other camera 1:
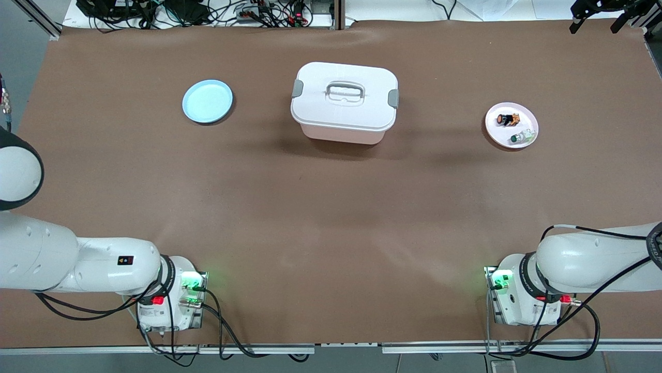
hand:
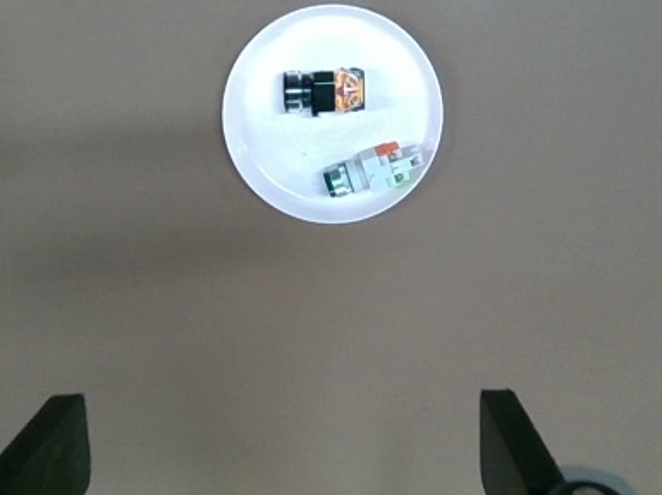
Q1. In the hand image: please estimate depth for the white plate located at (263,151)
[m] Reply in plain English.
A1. Maybe 0.574 metres.

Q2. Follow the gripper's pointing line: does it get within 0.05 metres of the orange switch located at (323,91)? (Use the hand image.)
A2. No.

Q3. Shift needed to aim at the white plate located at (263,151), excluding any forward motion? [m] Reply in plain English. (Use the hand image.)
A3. Shift it 0.040 metres left and 0.021 metres up.

